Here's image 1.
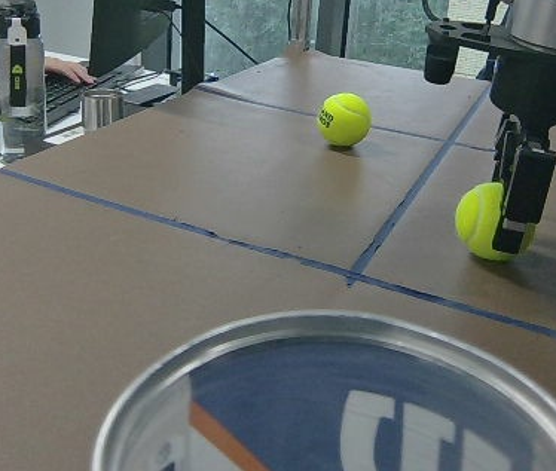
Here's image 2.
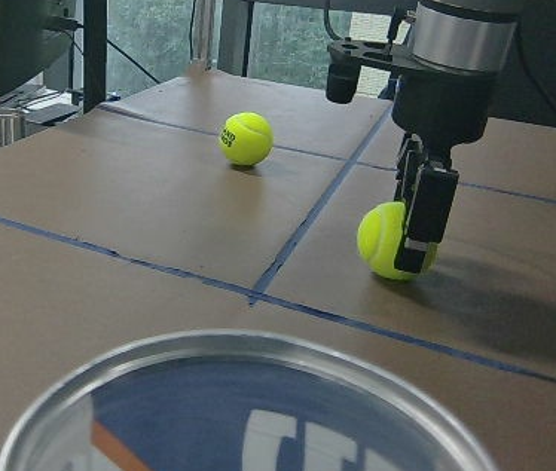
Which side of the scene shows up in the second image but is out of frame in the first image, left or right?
right
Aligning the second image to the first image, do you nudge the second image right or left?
right
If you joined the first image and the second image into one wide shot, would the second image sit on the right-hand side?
yes
